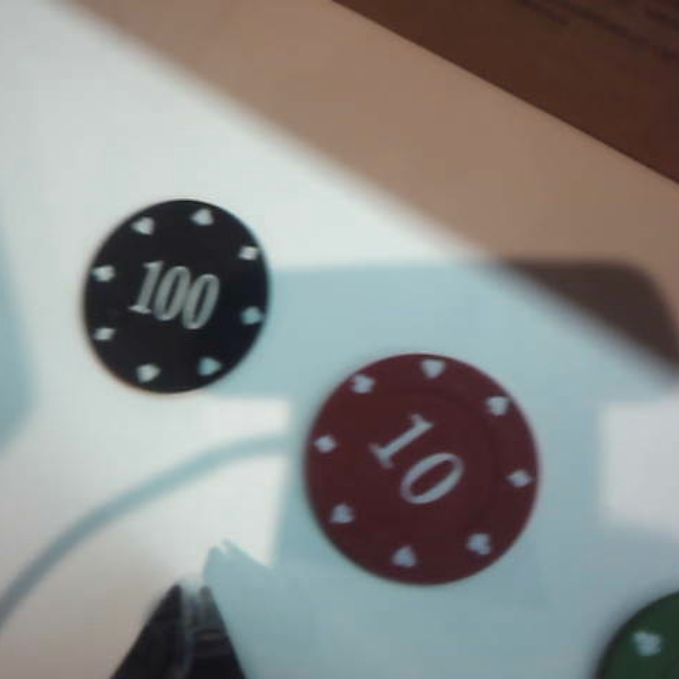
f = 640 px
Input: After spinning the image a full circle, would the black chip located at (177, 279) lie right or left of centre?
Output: left
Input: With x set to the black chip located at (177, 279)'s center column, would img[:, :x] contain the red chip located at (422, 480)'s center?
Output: no
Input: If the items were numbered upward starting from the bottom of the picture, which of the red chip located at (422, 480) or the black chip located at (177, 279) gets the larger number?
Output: the black chip
